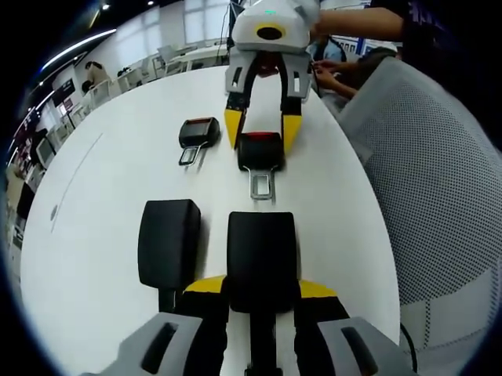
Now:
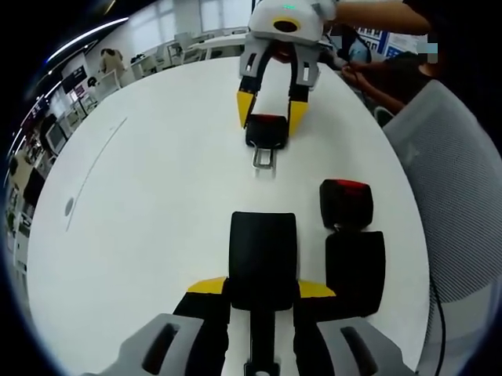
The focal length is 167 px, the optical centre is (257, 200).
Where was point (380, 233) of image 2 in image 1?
[291, 214]
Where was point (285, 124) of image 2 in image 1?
moved
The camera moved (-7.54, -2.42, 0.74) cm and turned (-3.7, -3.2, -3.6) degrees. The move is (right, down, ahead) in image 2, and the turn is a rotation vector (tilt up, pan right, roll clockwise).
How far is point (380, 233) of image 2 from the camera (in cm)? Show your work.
In image 1: (291, 214)
Lens distortion: too large to triangulate
Estimated depth ≈ 11.4 cm
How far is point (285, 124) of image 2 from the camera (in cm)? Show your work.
In image 1: it moved, so can't triangulate
Estimated depth ≈ 19.2 cm
